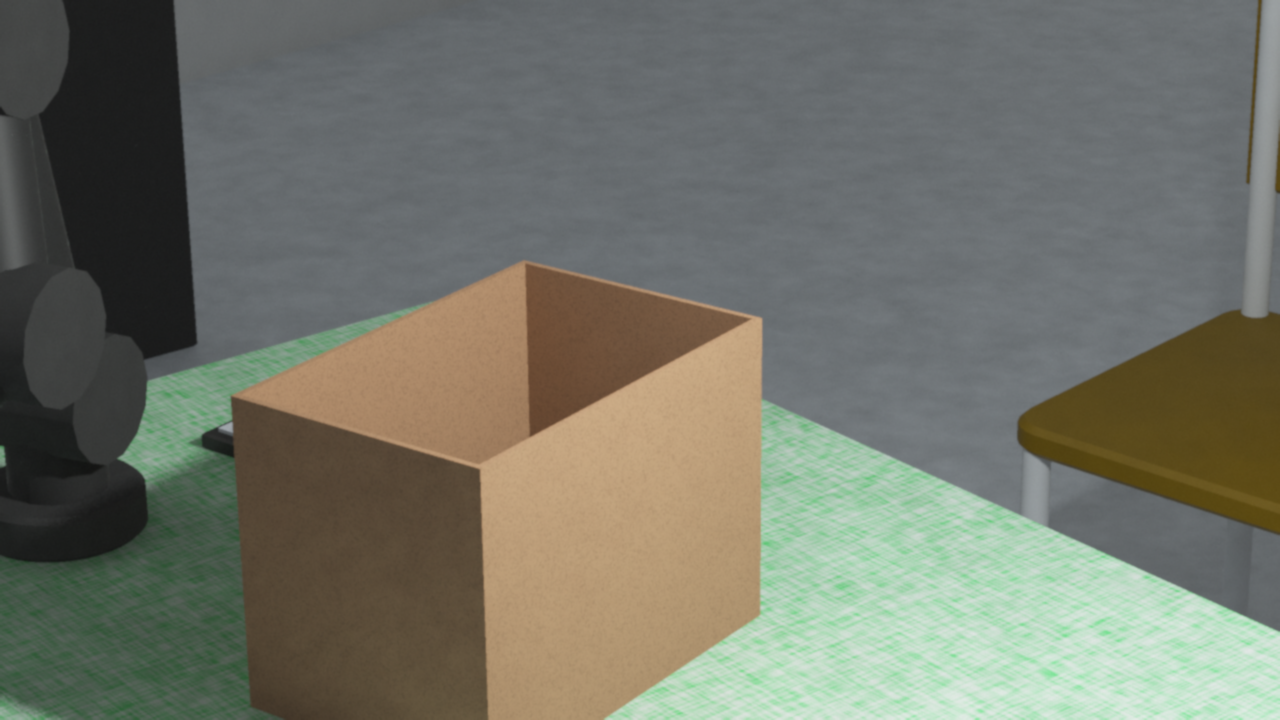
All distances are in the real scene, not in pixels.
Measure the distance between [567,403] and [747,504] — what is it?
16.4 centimetres

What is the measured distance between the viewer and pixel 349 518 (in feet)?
6.221

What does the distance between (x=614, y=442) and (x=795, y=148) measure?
3306mm

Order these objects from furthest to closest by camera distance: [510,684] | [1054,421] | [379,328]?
[1054,421]
[379,328]
[510,684]

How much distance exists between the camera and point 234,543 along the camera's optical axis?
2240 millimetres

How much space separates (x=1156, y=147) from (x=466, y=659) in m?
3.491

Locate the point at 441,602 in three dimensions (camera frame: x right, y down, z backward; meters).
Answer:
(-0.121, 0.148, -1.871)

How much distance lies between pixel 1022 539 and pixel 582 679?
16.75 inches

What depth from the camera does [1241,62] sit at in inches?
222.21

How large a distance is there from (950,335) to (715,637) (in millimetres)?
2350

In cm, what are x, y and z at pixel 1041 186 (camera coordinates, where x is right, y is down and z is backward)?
(65.3, -28.2, -499.7)

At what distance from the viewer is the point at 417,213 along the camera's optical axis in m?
4.904

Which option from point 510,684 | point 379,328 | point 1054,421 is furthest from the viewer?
point 1054,421

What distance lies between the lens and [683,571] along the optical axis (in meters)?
2.028

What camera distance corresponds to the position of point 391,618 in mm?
1902

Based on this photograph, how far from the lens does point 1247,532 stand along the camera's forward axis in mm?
3259

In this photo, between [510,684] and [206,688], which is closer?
[510,684]

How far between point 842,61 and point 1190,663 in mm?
3704

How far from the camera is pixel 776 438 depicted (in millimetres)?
2409

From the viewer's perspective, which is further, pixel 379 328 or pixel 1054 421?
pixel 1054 421

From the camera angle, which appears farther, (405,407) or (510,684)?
(405,407)

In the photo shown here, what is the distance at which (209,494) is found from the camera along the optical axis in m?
2.321

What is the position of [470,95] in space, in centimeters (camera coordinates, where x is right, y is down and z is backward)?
(-30.3, -47.4, -550.1)
